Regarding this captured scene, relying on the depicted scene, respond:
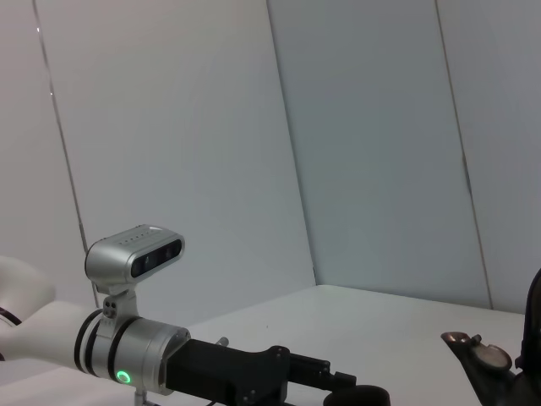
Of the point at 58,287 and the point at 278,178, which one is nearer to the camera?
the point at 58,287

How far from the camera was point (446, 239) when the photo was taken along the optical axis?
717 mm

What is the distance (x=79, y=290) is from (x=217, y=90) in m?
0.402

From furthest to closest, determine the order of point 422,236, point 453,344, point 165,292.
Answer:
1. point 165,292
2. point 422,236
3. point 453,344

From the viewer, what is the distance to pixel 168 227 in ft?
2.779

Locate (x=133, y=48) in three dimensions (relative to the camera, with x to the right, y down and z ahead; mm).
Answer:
(-229, -249, 826)

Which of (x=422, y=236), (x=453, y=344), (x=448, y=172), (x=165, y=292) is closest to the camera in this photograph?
(x=453, y=344)

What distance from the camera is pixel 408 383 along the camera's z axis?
49.6cm

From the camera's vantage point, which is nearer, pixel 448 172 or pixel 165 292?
pixel 448 172

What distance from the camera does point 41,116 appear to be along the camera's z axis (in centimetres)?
75.4

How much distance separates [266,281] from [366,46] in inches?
17.40

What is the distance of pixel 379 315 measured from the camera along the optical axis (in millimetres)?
730

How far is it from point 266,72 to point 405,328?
53.5 cm

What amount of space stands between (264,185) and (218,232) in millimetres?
126

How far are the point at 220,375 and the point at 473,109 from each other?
0.455m

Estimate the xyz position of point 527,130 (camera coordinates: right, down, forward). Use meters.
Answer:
(0.286, -0.084, 0.587)

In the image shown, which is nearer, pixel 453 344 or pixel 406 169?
pixel 453 344

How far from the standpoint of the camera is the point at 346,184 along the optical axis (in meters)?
0.873

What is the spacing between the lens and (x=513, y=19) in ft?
1.885

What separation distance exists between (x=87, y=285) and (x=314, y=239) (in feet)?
1.368

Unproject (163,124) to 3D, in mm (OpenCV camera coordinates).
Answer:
(-186, -131, 848)

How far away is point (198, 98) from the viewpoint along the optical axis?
88.2 cm

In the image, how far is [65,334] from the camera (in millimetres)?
435
